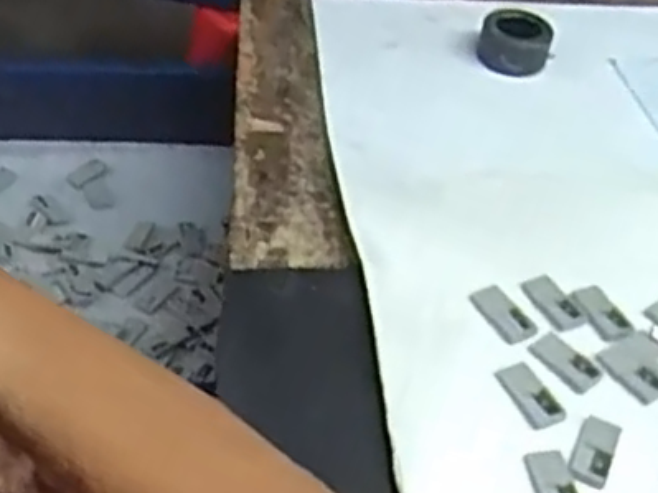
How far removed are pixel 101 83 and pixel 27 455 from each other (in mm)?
501

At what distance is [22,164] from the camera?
2.357 feet

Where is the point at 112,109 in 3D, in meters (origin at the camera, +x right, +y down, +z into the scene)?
(-0.159, -0.101, 0.728)

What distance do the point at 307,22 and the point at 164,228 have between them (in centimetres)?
18.4

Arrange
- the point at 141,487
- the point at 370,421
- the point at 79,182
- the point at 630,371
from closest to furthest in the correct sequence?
the point at 141,487, the point at 370,421, the point at 630,371, the point at 79,182

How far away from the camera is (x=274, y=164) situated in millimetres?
471

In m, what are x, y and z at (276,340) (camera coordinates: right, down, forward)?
(-0.020, 0.035, 0.369)

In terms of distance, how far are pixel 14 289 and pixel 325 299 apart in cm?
14.1

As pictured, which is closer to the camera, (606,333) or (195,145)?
(606,333)

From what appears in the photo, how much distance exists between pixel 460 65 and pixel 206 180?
0.227 m

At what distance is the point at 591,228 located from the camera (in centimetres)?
48.3

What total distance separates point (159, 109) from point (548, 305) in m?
0.396

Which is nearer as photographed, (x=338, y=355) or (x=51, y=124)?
(x=338, y=355)

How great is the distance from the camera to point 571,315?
1.303ft

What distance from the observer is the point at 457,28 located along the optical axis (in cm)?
56.6

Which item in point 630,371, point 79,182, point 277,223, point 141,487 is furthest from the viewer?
point 79,182

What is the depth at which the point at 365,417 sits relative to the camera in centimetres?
34.3

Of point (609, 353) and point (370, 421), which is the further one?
point (609, 353)

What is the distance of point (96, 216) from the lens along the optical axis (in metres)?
0.696

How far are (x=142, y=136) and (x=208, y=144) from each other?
5.3 cm

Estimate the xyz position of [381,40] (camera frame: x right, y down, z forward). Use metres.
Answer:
(0.031, -0.121, 0.579)

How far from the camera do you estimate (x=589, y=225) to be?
483 millimetres

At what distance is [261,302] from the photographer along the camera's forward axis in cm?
38.6
